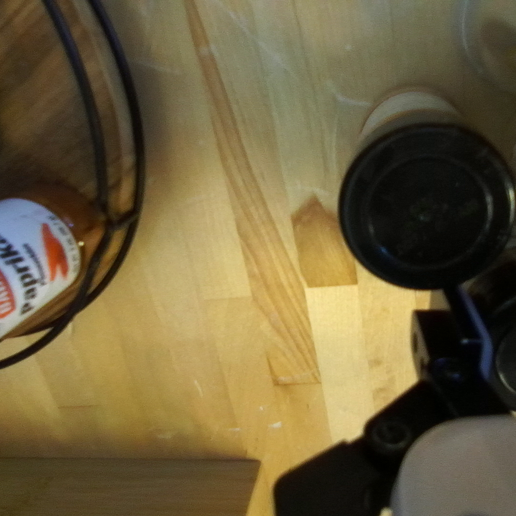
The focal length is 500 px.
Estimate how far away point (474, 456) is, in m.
0.074
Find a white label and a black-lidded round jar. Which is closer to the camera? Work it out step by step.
White label: pixel (4, 255), depth ~ 17.2 cm
Black-lidded round jar: pixel (427, 196), depth ~ 12.4 cm
Compare the depths: 12.4 < 17.2
Answer: black-lidded round jar
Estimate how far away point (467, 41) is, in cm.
20.2
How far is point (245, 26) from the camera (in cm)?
20.9
